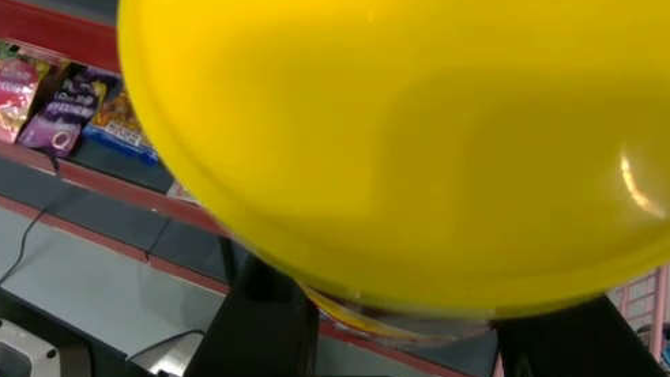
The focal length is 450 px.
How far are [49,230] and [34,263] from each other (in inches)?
3.60

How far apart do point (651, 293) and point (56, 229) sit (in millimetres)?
1380

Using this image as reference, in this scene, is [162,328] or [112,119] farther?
[162,328]

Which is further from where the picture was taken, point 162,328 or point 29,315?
point 162,328

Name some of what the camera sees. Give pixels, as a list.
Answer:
- big yellow lid [459,116]

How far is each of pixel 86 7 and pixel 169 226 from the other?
0.87 m

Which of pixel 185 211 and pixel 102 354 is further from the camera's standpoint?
pixel 185 211

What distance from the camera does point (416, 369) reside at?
1.04 metres

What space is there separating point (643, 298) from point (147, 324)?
108.6 centimetres

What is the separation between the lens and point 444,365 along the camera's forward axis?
96.0 centimetres

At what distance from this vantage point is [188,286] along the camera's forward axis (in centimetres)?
118.4

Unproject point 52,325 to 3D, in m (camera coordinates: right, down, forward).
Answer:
(-0.245, 0.120, 0.414)

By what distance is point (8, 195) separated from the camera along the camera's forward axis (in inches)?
50.67

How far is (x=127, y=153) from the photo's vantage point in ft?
2.62

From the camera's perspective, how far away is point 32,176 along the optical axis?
1299mm

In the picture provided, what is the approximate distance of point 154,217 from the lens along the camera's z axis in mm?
1204

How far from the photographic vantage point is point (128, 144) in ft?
2.57

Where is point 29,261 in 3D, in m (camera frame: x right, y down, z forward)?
(-0.816, 0.198, 1.276)
